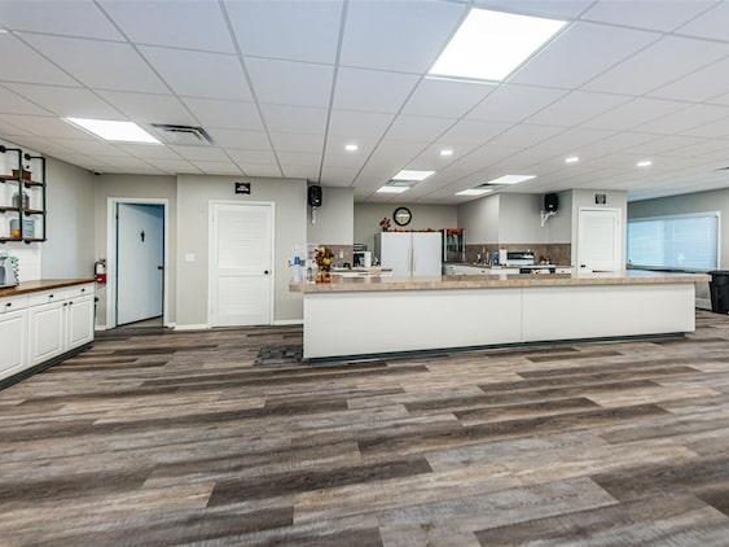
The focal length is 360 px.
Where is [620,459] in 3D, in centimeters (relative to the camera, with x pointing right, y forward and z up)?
(150, 213, -109)

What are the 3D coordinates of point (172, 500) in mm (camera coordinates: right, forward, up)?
(-943, 1787, -1118)

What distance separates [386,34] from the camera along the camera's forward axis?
84.7 inches

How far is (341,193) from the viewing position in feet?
23.2

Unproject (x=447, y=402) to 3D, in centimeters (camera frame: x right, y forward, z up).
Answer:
(67, 293, -104)

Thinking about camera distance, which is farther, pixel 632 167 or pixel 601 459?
pixel 632 167

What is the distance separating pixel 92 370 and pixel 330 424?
2.85 metres

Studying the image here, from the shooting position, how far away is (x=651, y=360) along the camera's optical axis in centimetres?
403

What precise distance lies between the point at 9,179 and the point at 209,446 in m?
4.12

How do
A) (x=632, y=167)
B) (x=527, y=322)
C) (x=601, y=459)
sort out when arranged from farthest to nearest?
(x=632, y=167), (x=527, y=322), (x=601, y=459)

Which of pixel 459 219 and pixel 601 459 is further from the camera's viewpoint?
pixel 459 219

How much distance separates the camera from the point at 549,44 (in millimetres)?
2257

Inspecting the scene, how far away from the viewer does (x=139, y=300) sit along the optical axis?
21.1 ft

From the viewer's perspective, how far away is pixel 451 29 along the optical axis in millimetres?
2109

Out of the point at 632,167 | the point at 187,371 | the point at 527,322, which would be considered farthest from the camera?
the point at 632,167

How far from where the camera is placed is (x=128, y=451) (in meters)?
2.23

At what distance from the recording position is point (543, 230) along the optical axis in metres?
8.01

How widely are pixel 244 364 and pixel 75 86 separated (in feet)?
9.37

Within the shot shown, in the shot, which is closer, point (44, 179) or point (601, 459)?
point (601, 459)

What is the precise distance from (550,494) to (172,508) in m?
1.85

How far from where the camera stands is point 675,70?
257 cm

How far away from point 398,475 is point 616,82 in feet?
10.4

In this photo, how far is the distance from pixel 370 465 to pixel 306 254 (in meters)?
2.67
